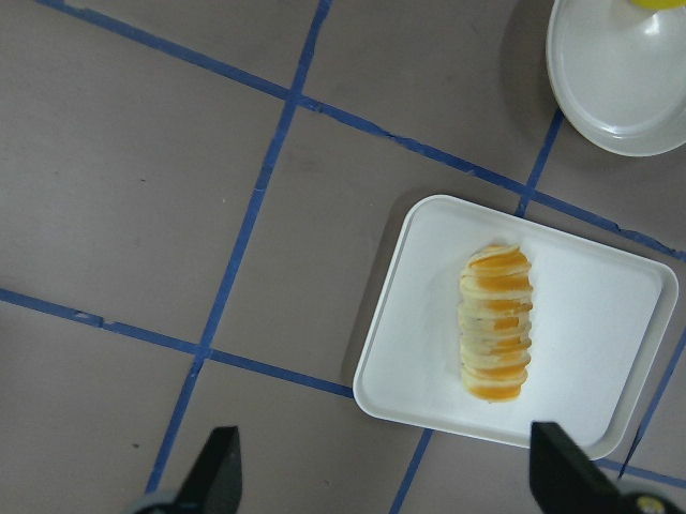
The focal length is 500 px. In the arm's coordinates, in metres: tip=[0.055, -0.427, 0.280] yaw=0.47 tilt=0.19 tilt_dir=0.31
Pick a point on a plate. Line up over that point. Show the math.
Plate: at (604, 299)
Going straight down, the gripper lands at: (298, 277)
Offset right in the image ≈ 0.309 m
Offset up in the image ≈ -0.039 m
Image right, in the arm's axes = (cos(yaw), sin(yaw)) = (cos(0.47), sin(0.47)) = (0.892, 0.453)
Image up, in the arm's axes = (-sin(yaw), cos(yaw)) = (-0.453, 0.892)
Move = offset right × image right + offset up × image up = 0.309 × (0.892, 0.453) + (-0.039) × (-0.453, 0.892) = (0.293, 0.105) m
Target = tip + move = (0.055, -0.427) + (0.293, 0.105) = (0.348, -0.322) m
Length of the move = √(0.293² + 0.105²) = 0.311 m
Already lined up (within 0.02 m)? 0.311 ≥ 0.02, so no
